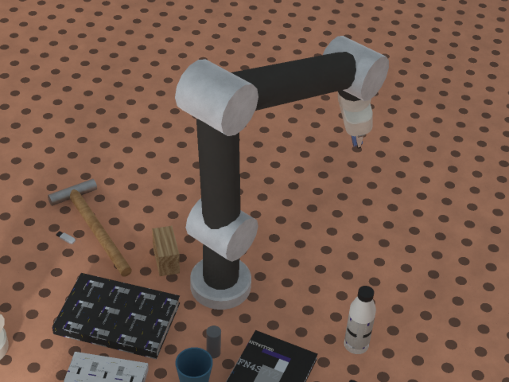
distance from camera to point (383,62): 184 cm
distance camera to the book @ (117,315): 186 cm
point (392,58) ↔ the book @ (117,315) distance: 115 cm
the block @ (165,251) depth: 194 cm
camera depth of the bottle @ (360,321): 177 cm
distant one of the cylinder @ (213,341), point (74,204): point (74,204)
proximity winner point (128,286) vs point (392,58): point (128,286)
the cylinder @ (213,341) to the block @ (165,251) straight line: 25 cm
